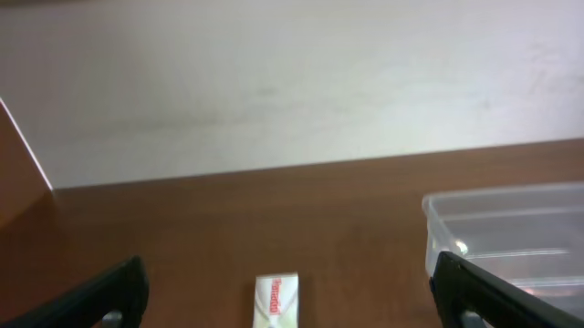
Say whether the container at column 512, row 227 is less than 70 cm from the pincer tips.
yes
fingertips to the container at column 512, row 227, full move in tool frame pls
27.5 cm right / 16.0 cm down / 22.5 cm forward
